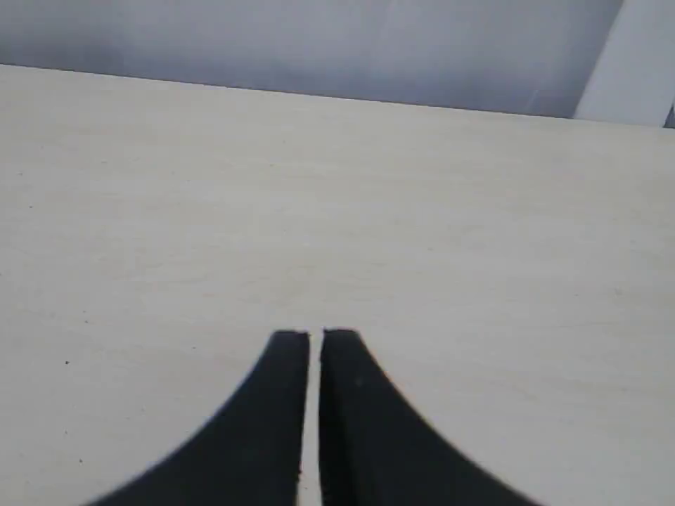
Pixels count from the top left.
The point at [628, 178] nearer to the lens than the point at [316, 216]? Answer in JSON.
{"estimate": false}

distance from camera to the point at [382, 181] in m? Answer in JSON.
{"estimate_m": 0.531}

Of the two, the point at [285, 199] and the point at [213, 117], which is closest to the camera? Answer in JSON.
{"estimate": "point at [285, 199]"}

